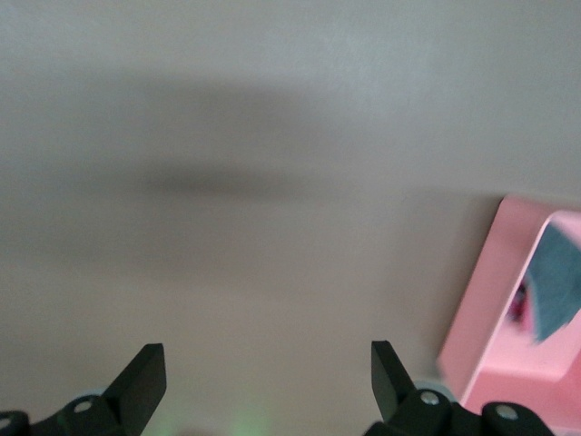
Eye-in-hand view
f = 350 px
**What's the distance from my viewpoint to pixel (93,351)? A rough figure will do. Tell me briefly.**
Pixel (93,351) sits about 23 inches away.

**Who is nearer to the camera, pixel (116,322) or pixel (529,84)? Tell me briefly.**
Pixel (529,84) is nearer the lens.

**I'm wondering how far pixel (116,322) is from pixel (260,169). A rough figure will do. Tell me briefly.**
I'd say 14 inches.

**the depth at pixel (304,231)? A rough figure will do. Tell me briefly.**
20 inches, roughly.

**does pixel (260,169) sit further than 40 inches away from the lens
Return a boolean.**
False

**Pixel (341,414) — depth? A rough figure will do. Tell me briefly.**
The depth is 25 inches.

